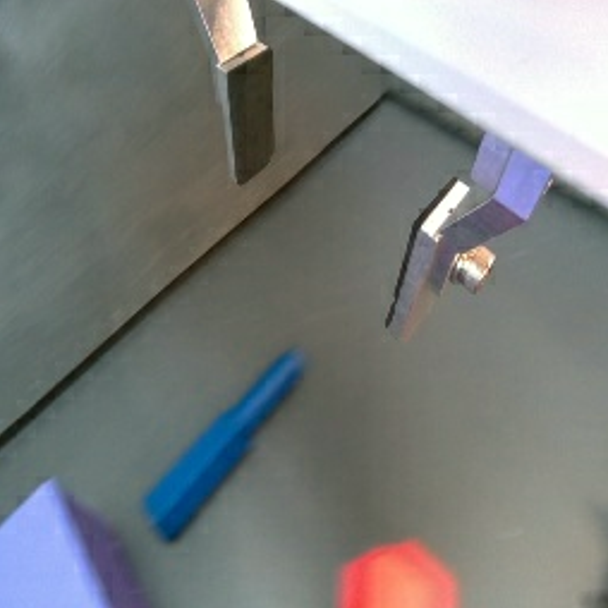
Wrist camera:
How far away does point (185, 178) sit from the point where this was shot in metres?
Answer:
About 0.271m.
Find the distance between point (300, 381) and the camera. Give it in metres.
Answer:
About 0.233m.
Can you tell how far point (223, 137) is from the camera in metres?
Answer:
About 0.285m.
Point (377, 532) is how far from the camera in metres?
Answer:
About 0.190m.
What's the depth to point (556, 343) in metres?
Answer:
About 0.239m.
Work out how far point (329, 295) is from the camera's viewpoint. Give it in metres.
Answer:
About 0.264m.
